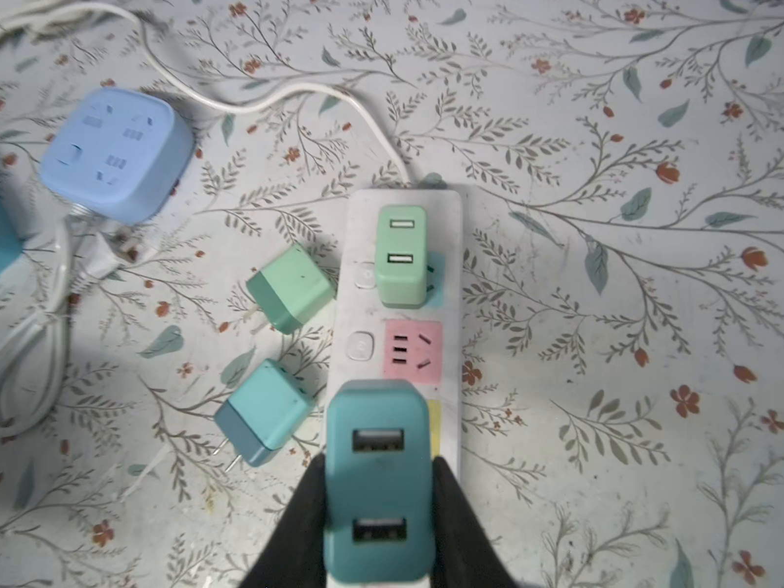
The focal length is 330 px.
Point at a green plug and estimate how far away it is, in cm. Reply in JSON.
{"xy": [403, 221], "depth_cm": 16.8}
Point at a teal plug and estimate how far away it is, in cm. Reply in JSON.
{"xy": [379, 519], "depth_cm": 7.7}
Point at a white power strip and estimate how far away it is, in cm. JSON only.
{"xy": [360, 344], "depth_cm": 19.6}
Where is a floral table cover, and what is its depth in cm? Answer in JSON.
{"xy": [648, 139], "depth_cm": 25.0}
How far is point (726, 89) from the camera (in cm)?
25.5
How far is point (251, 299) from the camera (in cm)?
24.5
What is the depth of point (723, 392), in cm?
19.8
